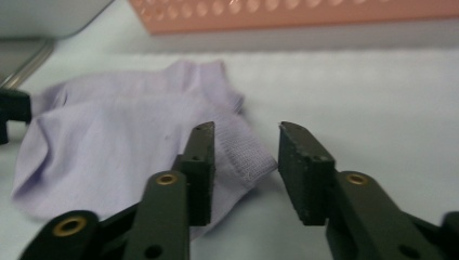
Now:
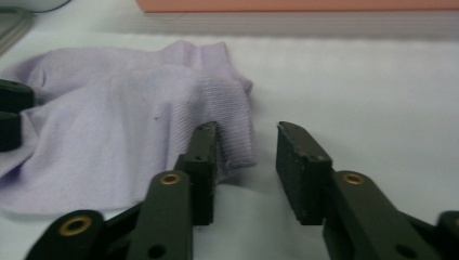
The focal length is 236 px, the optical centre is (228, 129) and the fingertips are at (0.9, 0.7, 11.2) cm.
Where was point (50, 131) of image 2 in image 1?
[66, 142]
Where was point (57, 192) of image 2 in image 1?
[73, 198]
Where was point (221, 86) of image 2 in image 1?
[216, 99]
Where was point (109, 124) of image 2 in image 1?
[118, 137]
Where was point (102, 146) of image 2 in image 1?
[108, 157]
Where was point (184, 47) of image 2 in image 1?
[185, 66]
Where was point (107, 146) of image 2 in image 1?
[113, 157]
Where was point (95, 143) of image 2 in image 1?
[103, 153]
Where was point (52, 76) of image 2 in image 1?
[72, 96]
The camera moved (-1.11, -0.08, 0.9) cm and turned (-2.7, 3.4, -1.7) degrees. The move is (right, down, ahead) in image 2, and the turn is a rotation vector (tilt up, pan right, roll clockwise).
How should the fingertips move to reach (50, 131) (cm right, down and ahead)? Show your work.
In image 1: (66, 142)
Lens distortion: small
With the camera's turn undone = (66, 142) rotated by (2.7, -3.4, 1.7) degrees = (45, 126)
Parallax in x = 45 - 50 = -5 px, too small to triangulate
Depth ≈ 13.4 cm
Right of the camera ≈ -10.3 cm
Down from the camera ≈ 0.1 cm
From the fingertips = (right, down, depth) - fingertips = (-10.3, 0.1, 13.4) - (0.9, 0.7, 11.2) = (-11.2, -0.6, 2.2) cm
Would closing now pinch that exact spot? no
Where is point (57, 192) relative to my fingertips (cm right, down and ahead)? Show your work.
In image 1: (73, 198)
Lens distortion: small
With the camera's turn undone = (73, 198) rotated by (2.7, -3.4, 1.7) degrees = (52, 184)
Parallax in y = 184 - 192 = -8 px, too small to triangulate
Depth ≈ 10.9 cm
Right of the camera = (x - centre x) × depth / focal length = (57 - 228) × 10.9 / 236 = -7.9 cm
Down from the camera = (y - centre y) × depth / focal length = (192 - 129) × 10.9 / 236 = 2.9 cm
From the fingertips = (right, down, depth) - fingertips = (-7.9, 2.9, 10.9) - (0.9, 0.7, 11.2) = (-8.8, 2.2, -0.3) cm
Would closing now pinch that exact spot? no
